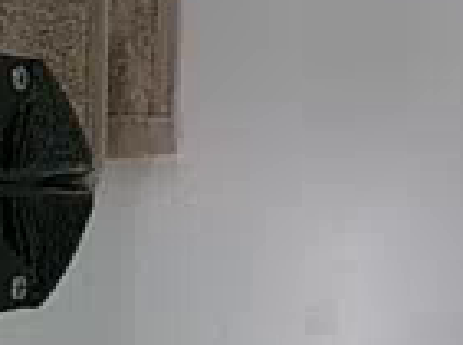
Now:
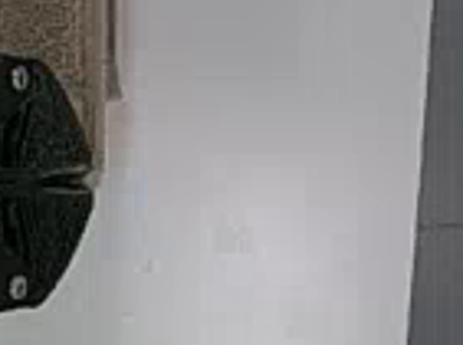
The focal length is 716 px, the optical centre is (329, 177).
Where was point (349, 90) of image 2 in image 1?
[445, 168]
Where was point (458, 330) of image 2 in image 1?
out of view
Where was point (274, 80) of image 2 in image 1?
[368, 157]
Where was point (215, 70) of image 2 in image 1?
[309, 147]
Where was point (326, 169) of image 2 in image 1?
[416, 247]
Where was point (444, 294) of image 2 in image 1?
out of view
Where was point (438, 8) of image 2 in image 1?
out of view
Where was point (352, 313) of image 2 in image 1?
out of view
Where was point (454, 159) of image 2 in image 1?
out of view
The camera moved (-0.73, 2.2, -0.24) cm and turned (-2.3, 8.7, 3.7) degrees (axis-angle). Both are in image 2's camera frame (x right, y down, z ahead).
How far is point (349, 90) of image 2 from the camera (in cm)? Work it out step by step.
Same point in image 1: (445, 168)
Lens distortion: small
Corrected for the turn = (445, 168) rotated by (2.3, -8.7, -3.7) degrees = (334, 136)
Shift in y = 136 - 90 = 46 px
Pixels from centre = 136 - 177 = -41 px
Depth = (focal length · move down - pixels from centre · move ahead) / shift = (716 · 2.2 - (-41) · (-0.24)) / 46 = (1575.2 - 9.84) / 46 = 1565.36 / 46 = 34.0 cm
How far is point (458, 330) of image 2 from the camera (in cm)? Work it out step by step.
Same point in image 1: out of view, so can't triangulate
Depth by eye ≈ 168.9 cm
